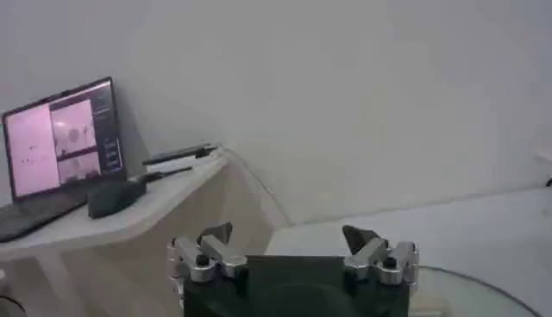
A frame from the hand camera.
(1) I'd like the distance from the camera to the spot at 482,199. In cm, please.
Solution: Roughly 55.7 cm from the viewpoint.
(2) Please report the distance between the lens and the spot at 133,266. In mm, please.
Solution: 853 mm from the camera.
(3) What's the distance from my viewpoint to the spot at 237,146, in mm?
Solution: It's roughly 675 mm from the lens.
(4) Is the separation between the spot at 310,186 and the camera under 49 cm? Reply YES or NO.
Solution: NO.
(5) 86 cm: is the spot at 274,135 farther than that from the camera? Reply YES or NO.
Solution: NO.
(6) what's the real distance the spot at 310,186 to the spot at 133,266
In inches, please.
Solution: 23.8 in
